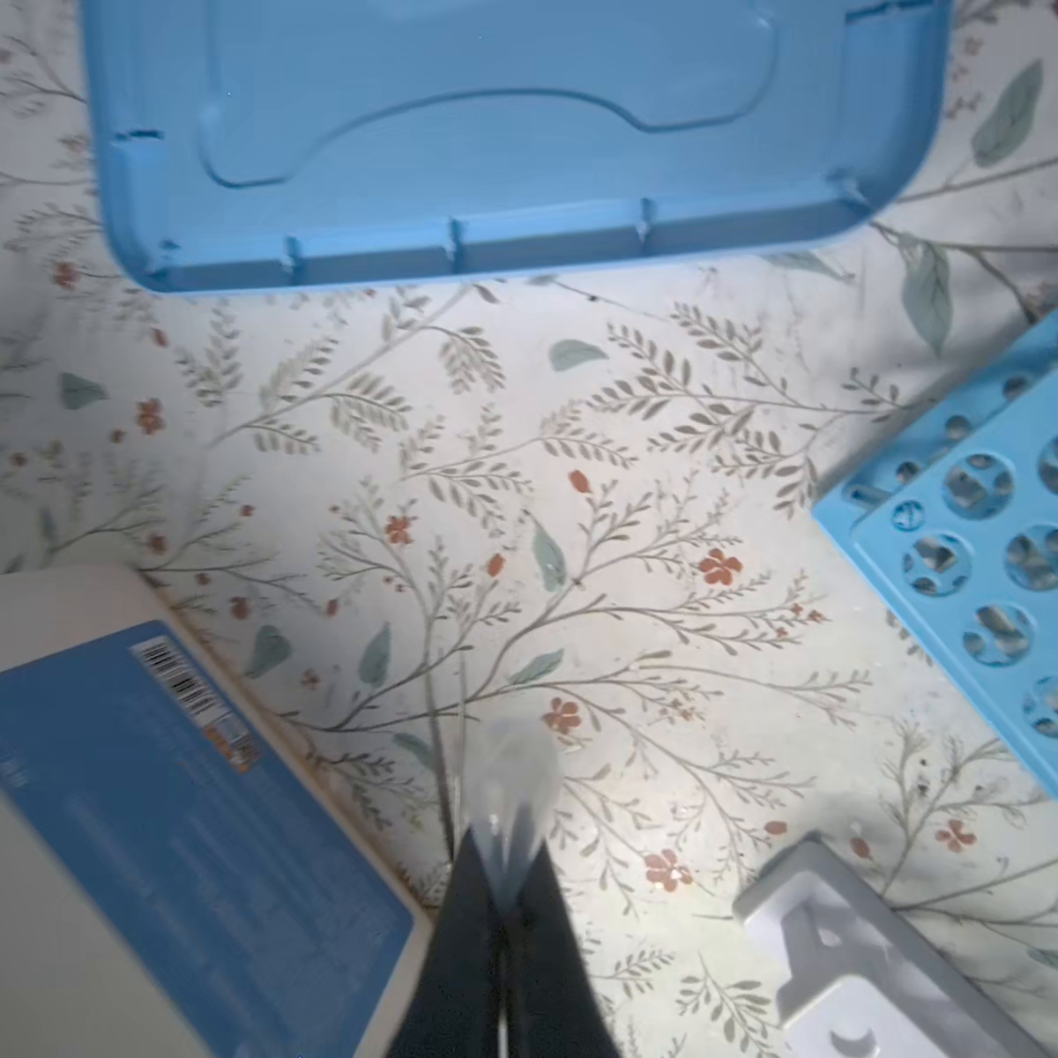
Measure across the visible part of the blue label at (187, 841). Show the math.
Physical span ≈ 9.1 cm
Edge pixels: (102, 910), (283, 764)
Span in the image = √((283 − 102)² + (910 − 764)²) = 233 px
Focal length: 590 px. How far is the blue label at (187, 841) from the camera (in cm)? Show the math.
Depth = focal length × physical span ÷ span in the image = 590 × 9.1 ÷ 233 = 23.0 cm
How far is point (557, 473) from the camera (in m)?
0.25
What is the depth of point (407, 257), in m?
0.24
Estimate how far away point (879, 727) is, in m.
0.23
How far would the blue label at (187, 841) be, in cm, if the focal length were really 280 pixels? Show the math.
Depth = focal length × physical span ÷ span in the image = 280 × 9.1 ÷ 233 = 10.9 cm
